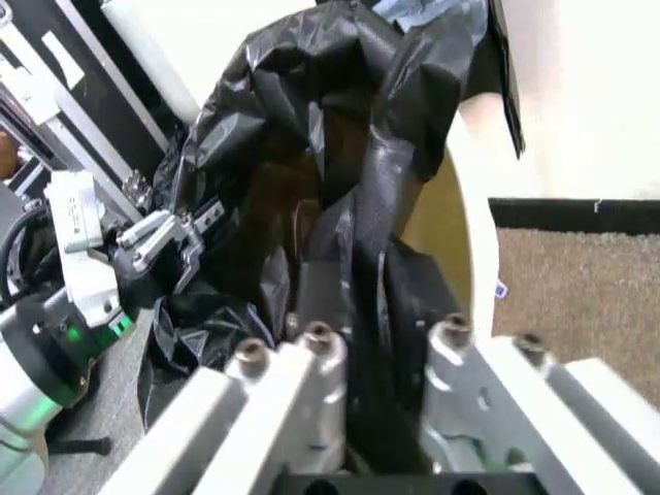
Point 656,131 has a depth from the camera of 0.407 metres.
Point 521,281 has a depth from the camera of 0.558 metres.
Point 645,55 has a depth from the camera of 0.367 metres.
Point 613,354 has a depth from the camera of 0.452 metres.
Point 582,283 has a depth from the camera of 0.505 metres.
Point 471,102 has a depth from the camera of 0.498 metres.
